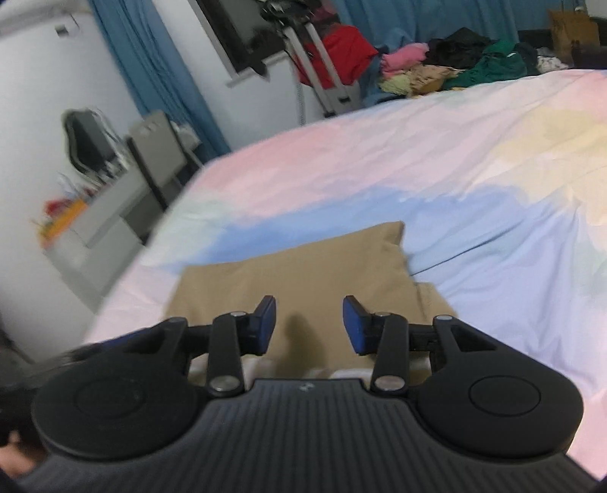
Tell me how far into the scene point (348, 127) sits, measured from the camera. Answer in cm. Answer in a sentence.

Seen from the camera, point (348, 127) lies at a depth of 53.0 cm.

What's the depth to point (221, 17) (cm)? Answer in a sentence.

From the viewpoint of this photo, point (221, 17) is 146.1 cm away.

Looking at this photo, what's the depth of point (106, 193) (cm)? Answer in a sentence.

From the lens, point (106, 193) is about 105.6 cm away.

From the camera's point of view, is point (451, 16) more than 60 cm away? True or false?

True

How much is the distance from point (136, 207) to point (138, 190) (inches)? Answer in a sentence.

Point (136, 207) and point (138, 190) sit about 5.4 in from each other.

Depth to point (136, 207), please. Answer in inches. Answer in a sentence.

The camera is separated from point (136, 207) by 52.1 in.

